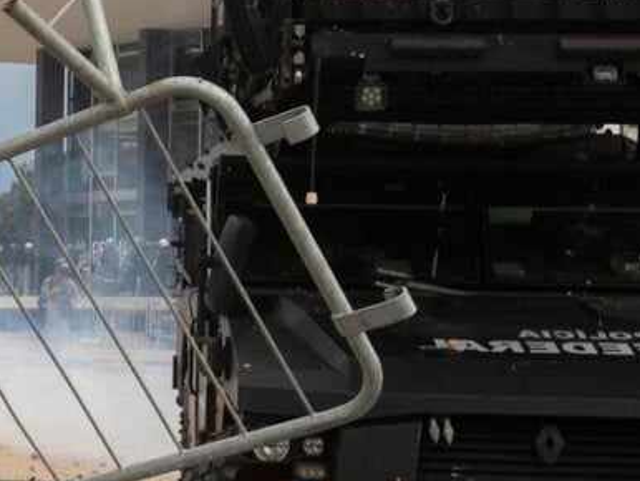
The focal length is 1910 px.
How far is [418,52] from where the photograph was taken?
6940 millimetres

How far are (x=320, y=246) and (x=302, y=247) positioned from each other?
11.1 ft

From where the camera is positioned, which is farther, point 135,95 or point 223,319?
point 223,319

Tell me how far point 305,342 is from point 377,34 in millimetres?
1160

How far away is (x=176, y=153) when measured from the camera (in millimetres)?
9128

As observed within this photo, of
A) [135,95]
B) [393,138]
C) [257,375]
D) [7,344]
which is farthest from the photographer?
[7,344]

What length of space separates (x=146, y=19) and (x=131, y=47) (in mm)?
2392

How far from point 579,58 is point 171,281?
359cm

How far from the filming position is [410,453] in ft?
21.3

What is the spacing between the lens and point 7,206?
7.04 metres

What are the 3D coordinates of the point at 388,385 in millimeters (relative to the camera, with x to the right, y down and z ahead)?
(236, 499, 6572)

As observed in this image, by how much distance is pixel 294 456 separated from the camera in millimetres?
6554

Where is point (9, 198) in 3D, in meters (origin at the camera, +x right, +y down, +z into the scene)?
(-1.06, -0.15, 6.48)

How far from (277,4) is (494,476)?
6.29 ft

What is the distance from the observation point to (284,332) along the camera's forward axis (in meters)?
6.92

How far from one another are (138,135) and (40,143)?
180 cm

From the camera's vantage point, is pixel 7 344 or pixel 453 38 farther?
pixel 7 344

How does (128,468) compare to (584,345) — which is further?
(584,345)

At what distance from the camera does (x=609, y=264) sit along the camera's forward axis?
7.96 metres

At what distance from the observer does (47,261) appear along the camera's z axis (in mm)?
7049

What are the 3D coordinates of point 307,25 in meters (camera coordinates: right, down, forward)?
(-0.05, -0.78, 6.93)

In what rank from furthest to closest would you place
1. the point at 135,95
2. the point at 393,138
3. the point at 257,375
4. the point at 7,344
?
the point at 7,344, the point at 393,138, the point at 257,375, the point at 135,95

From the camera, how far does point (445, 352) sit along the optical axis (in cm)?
687
